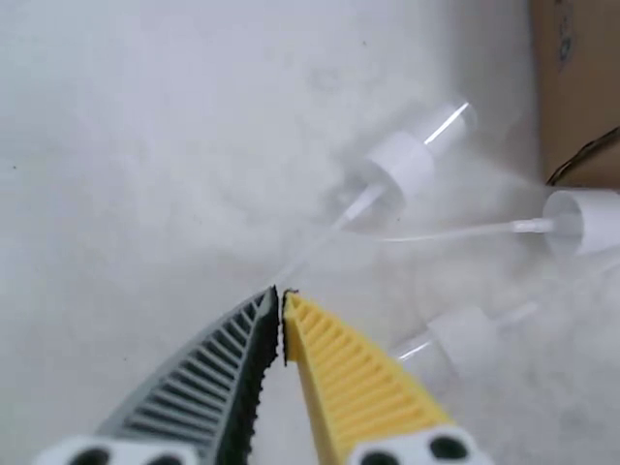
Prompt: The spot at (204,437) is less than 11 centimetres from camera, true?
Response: yes

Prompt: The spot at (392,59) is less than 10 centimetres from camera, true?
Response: no

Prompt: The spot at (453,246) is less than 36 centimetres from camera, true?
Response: yes

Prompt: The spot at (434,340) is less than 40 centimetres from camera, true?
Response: yes

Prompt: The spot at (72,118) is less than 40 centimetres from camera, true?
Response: yes

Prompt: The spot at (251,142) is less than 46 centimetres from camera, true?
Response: yes

